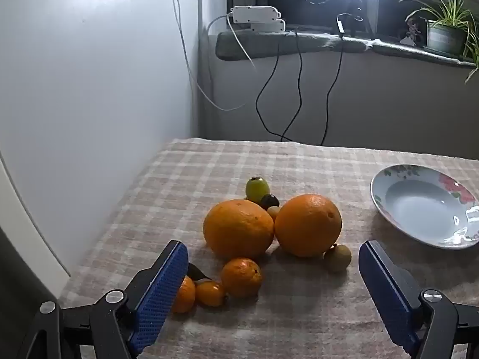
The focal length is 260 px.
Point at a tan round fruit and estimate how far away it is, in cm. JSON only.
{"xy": [338, 257], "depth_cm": 24.4}
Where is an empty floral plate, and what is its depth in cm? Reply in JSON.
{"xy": [464, 237], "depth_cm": 25.7}
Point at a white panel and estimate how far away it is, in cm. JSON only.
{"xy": [68, 84], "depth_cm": 22.3}
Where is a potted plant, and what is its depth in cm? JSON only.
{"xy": [445, 29], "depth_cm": 59.5}
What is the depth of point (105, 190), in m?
0.32
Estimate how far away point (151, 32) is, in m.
0.40
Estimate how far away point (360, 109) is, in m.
0.72
